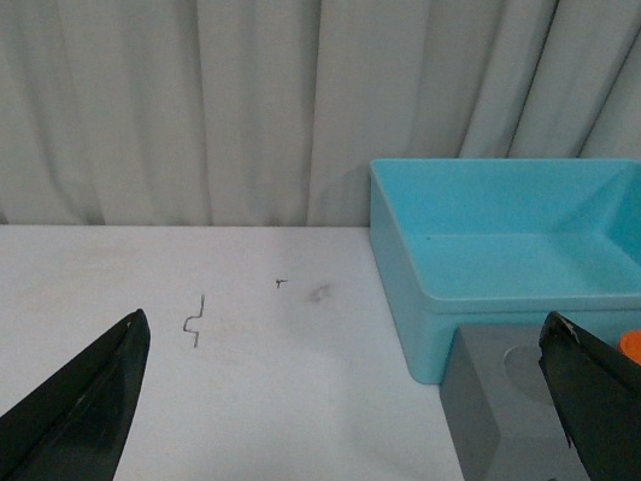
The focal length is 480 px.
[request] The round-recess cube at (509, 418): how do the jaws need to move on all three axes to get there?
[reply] Right: 4.7 inches, then down: 6.9 inches, then forward: 4.2 inches
